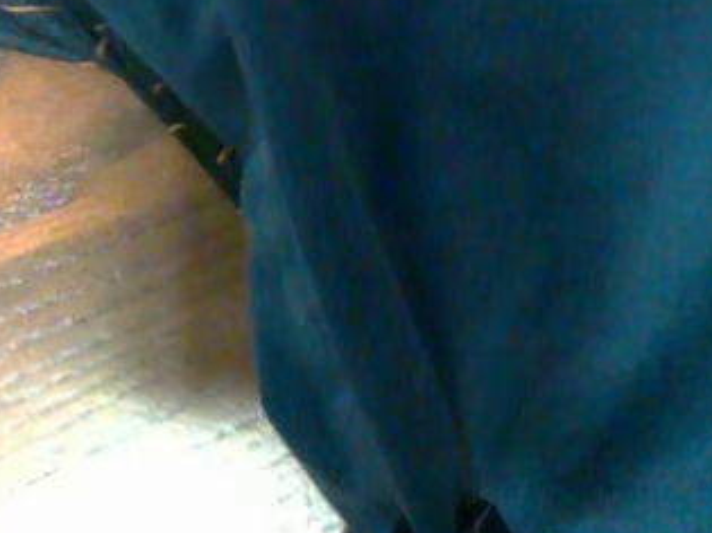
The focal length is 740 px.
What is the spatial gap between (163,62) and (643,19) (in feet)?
0.30

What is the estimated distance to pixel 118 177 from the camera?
13.8 cm

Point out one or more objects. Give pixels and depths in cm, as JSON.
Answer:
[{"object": "dark blue garment", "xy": [679, 231], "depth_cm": 14.2}]

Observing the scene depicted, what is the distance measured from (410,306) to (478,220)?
2.1 centimetres

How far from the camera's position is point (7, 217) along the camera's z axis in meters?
0.14

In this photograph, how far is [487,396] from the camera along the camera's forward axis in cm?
14.3

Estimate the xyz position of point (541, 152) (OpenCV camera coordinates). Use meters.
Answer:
(0.037, -0.022, 0.141)

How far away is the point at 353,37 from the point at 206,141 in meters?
0.03

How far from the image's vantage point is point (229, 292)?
0.14m

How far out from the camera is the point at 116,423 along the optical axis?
0.14 meters

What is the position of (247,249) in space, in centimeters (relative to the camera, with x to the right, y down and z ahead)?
(-1.9, -0.3, 14.0)

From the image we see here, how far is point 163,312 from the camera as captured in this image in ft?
0.46

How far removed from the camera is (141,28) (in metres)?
0.13

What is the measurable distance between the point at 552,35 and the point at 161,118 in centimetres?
7.5

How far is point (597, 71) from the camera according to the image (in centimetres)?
14.0
